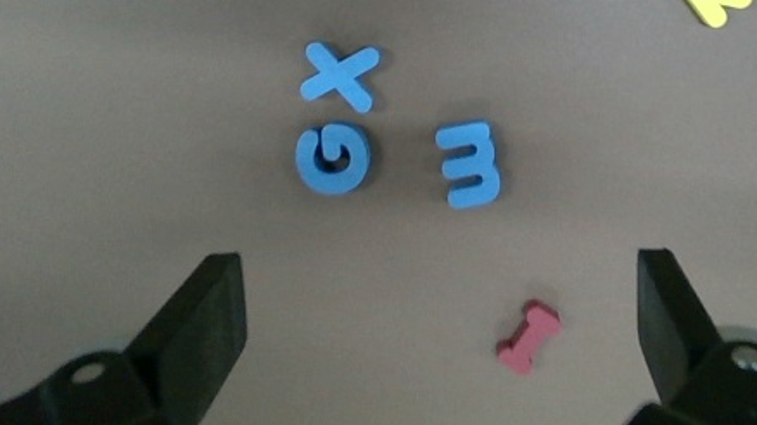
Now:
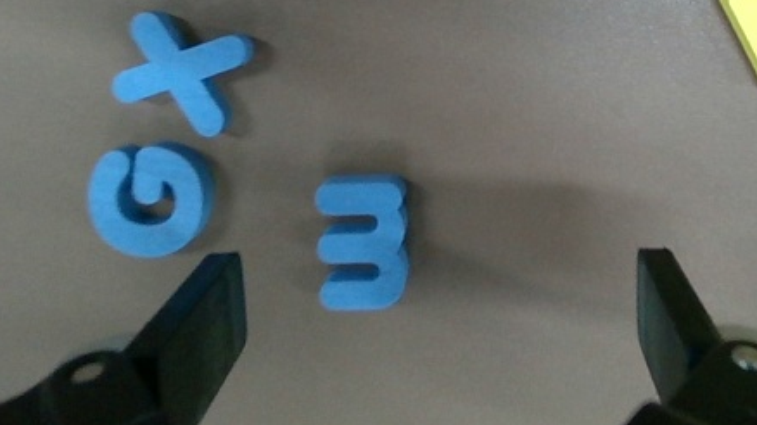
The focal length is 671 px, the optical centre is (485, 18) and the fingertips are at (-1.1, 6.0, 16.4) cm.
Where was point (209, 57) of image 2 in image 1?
[357, 64]
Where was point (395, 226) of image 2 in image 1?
[488, 149]
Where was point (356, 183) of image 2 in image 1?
[460, 126]
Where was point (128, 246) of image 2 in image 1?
[324, 188]
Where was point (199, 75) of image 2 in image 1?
[352, 75]
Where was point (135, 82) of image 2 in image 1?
[313, 86]
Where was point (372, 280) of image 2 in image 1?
[479, 185]
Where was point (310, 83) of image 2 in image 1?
[420, 70]
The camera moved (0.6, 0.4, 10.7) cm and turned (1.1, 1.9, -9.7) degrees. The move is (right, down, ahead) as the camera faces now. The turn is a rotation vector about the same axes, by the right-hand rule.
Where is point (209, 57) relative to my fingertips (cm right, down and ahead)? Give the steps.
Same point in image 1: (357, 64)
Lens distortion: small
Without the rotation = (357, 64) rotated by (-1.1, -1.9, 9.7) degrees = (327, 53)
Disparity in x = 327 - 209 = 118 px
Pixels from centre = 327 - 485 = -158 px
Depth = (focal length * move right - pixels from centre * move ahead) / disparity = (671 * 0.6 - (-158) * 10.7) / 118 = (402.6 - (-1690.6)) / 118 = 2093.2 / 118 = 17.7 cm
Right of the camera = (x - centre x) * depth / focal length = (209 - 485) * 17.7 / 671 = -7.3 cm
Down from the camera = (y - centre y) * depth / focal length = (57 - 18) * 17.7 / 671 = 1.0 cm
From the fingertips = (right, down, depth) - fingertips = (-7.3, 1.0, 17.7) - (-1.1, 6.0, 16.4) = (-6.2, -5.0, 1.3) cm
Would closing now pinch that exact spot? no
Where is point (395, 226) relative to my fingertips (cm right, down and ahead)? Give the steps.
Same point in image 1: (488, 149)
Lens distortion: small
Without the rotation = (488, 149) rotated by (-1.1, -1.9, 9.7) degrees = (442, 159)
Disparity in y = 159 - 226 = -67 px
Pixels from centre = 159 - 18 = 141 px
Depth = (focal length * move down - pixels from centre * move ahead) / disparity = (671 * 0.4 - 141 * 10.7) / (-67) = (268.4 - 1508.7) / (-67) = -1240.3 / (-67) = 18.5 cm
Right of the camera = (x - centre x) * depth / focal length = (395 - 485) * 18.5 / 671 = -2.5 cm
Down from the camera = (y - centre y) * depth / focal length = (226 - 18) * 18.5 / 671 = 5.7 cm
From the fingertips = (right, down, depth) - fingertips = (-2.5, 5.7, 18.5) - (-1.1, 6.0, 16.4) = (-1.4, -0.3, 2.1) cm
Would closing now pinch that exact spot? no
